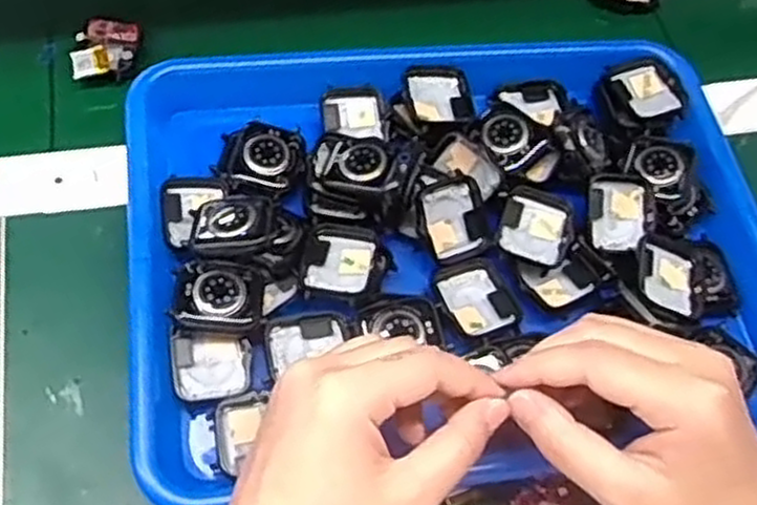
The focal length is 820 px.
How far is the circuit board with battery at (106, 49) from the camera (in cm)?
49.6
